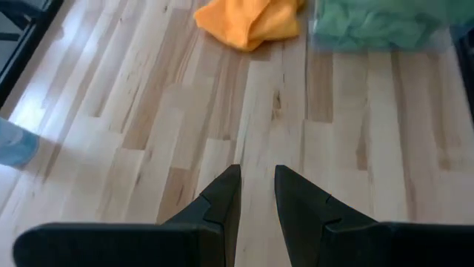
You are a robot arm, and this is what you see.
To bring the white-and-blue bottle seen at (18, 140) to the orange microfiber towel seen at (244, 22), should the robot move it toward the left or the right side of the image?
right
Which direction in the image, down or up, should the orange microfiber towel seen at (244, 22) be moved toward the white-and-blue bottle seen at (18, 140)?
down
